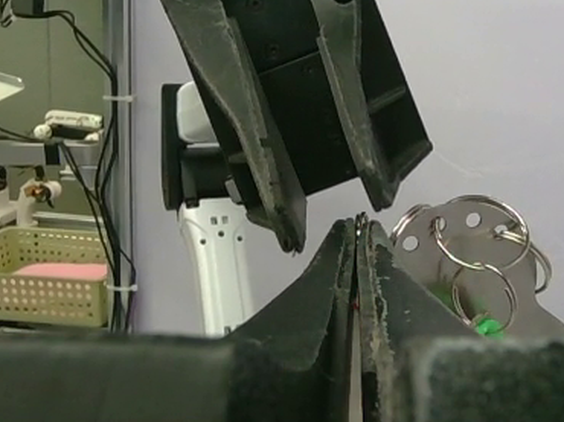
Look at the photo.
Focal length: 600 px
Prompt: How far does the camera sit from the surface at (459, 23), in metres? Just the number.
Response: 0.70

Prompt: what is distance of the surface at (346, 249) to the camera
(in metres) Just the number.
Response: 0.12

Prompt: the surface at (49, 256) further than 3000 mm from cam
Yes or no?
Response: No

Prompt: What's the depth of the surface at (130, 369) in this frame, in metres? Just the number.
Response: 0.04

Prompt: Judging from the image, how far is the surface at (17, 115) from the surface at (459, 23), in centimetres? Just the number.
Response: 227

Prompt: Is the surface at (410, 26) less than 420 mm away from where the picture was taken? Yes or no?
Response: No

